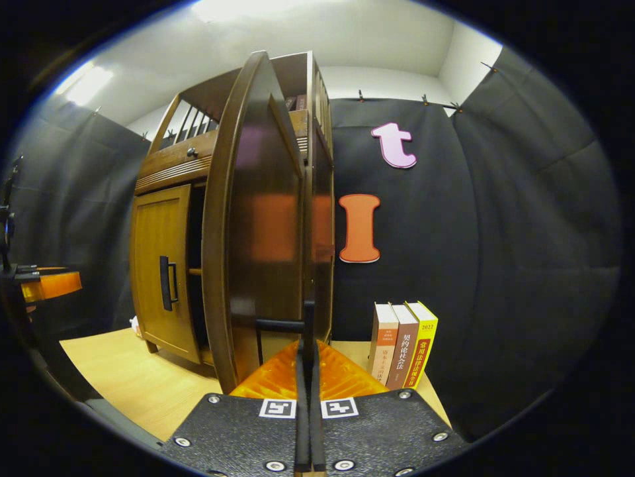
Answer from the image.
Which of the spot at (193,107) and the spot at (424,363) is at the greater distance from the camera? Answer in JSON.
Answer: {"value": "spot at (193,107)"}
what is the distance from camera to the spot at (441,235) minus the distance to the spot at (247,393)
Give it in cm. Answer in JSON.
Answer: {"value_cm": 72}
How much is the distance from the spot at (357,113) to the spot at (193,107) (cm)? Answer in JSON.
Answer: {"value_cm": 83}
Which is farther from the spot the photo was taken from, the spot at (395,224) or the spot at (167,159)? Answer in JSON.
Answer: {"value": "spot at (395,224)"}
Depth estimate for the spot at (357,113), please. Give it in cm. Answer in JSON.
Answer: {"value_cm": 90}
